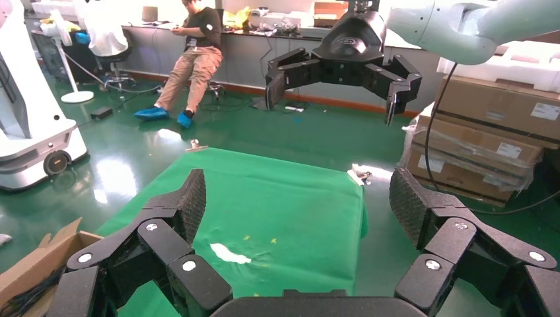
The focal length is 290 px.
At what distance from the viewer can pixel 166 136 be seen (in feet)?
8.776

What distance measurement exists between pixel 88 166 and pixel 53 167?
0.712 feet

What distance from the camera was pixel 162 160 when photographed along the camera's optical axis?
234.0 cm

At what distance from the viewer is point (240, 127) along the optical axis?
9.356ft

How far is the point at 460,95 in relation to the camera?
5.414ft

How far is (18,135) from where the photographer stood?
198.0cm

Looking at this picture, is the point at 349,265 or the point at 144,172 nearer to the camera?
the point at 349,265

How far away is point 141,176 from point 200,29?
152.2 centimetres

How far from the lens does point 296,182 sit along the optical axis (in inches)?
33.14

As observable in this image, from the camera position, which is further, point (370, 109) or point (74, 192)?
point (370, 109)

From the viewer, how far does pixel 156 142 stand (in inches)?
101.46

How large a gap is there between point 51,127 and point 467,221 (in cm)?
258.7

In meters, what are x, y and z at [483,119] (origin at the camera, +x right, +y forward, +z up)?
(1.173, 1.646, 0.244)

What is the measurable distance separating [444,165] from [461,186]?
18.7cm

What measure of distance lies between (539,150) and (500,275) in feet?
6.538

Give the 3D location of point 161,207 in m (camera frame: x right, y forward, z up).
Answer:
(-0.050, 0.119, -0.019)

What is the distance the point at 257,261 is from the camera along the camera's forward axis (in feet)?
1.997

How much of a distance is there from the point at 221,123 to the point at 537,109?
2413mm

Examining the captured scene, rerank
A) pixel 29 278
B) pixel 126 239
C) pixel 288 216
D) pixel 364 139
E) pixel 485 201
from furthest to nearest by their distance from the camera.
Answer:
1. pixel 364 139
2. pixel 485 201
3. pixel 288 216
4. pixel 29 278
5. pixel 126 239

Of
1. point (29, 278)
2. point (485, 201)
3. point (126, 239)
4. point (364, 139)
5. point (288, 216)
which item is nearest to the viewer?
point (126, 239)

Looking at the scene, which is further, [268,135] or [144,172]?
[268,135]

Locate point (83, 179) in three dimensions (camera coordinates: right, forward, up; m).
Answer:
(-1.449, 2.094, -0.132)

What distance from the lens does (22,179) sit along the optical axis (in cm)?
194.8
